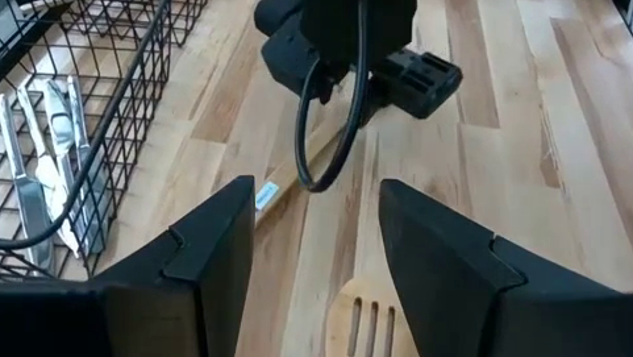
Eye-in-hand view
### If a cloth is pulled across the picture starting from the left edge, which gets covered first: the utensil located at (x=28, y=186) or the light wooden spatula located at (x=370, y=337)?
The utensil.

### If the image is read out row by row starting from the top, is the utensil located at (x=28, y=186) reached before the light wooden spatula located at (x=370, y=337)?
Yes.

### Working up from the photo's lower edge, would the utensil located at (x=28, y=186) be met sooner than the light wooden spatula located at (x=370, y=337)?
No.

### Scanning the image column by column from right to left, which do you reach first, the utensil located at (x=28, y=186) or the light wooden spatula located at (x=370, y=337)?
The light wooden spatula.

